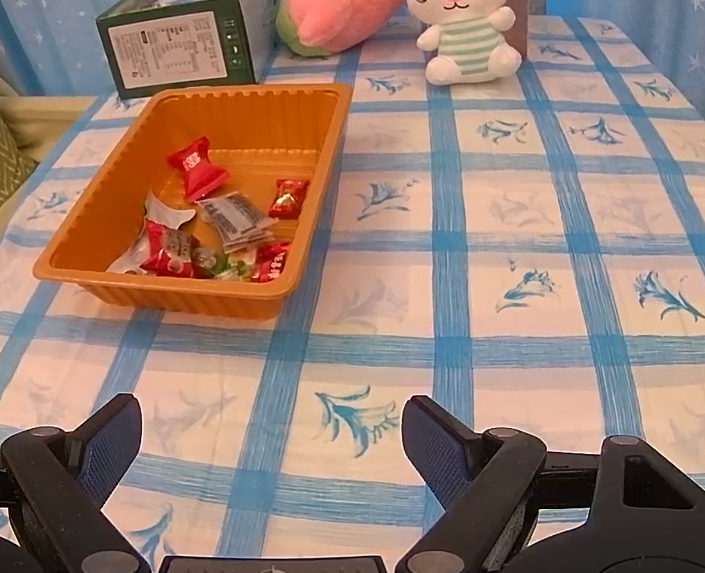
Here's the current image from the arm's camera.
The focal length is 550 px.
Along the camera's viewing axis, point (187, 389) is 37.6 centimeters out.
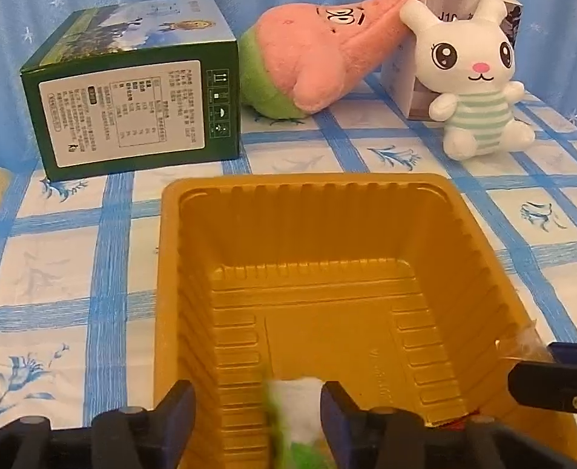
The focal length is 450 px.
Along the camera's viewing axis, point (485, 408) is 24.9 centimeters out.
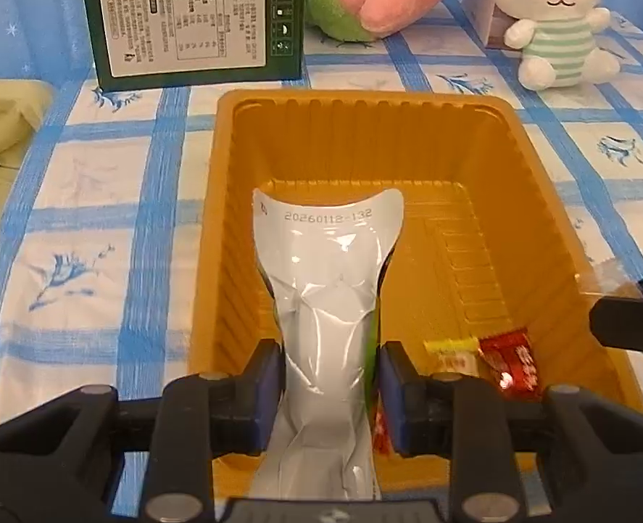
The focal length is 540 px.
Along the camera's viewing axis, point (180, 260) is 35.6 centimeters out.
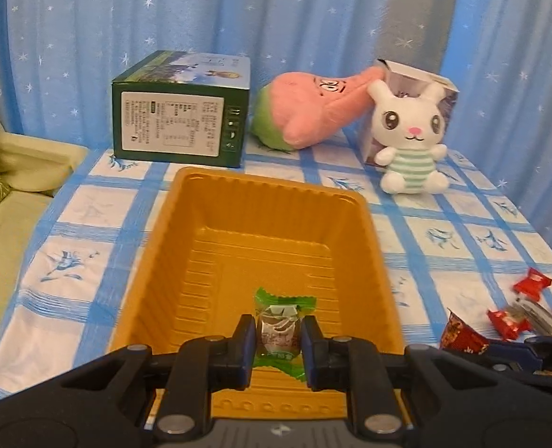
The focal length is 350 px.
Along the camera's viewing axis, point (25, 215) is 85.1 centimeters out.
